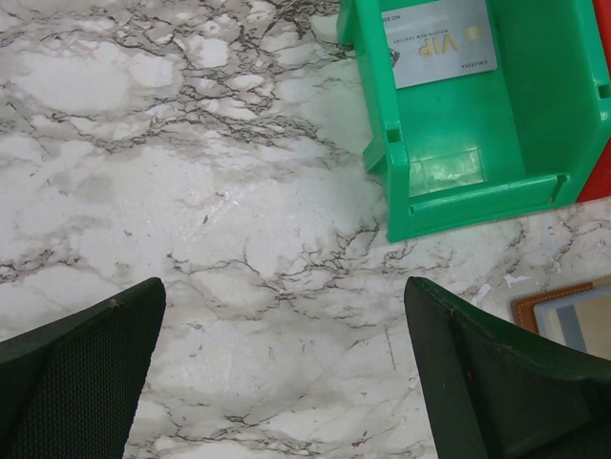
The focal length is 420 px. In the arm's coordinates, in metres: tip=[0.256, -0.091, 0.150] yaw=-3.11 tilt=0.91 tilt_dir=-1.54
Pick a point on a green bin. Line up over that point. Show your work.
Green bin: pixel (484, 148)
Going straight down, the gripper lands at: (293, 269)
Offset right in the picture ~ 0.133 m
Offset up in the picture ~ 0.083 m
Picture right, in the arm's axes = (cos(yaw), sin(yaw)) = (cos(-3.11), sin(-3.11)) = (-1.000, -0.032)
Picture up, in the arm's axes = (-sin(yaw), cos(yaw)) = (0.032, -1.000)
Move = offset right * picture right + offset up * picture up = 0.133 * (-1.000, -0.032) + 0.083 * (0.032, -1.000) = (-0.130, -0.087) m
Goal = tip + move = (0.256, -0.091) + (-0.130, -0.087) = (0.126, -0.178) m
Length of the move = sqrt((-0.130)**2 + (-0.087)**2) = 0.156 m
Lined up to begin with (within 0.02 m)? 0.156 >= 0.02, so no
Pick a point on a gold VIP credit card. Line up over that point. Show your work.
Gold VIP credit card: pixel (436, 31)
Going straight down, the gripper lands at: (293, 269)
Offset right in the picture ~ 0.099 m
Offset up in the picture ~ 0.163 m
Picture right, in the arm's axes = (cos(yaw), sin(yaw)) = (cos(-3.11), sin(-3.11)) = (-1.000, -0.032)
Picture up, in the arm's axes = (-sin(yaw), cos(yaw)) = (0.032, -1.000)
Move = offset right * picture right + offset up * picture up = 0.099 * (-1.000, -0.032) + 0.163 * (0.032, -1.000) = (-0.094, -0.166) m
Goal = tip + move = (0.256, -0.091) + (-0.094, -0.166) = (0.162, -0.257) m
Length of the move = sqrt((-0.094)**2 + (-0.166)**2) = 0.191 m
Lined up to begin with (within 0.02 m)? 0.191 >= 0.02, so no
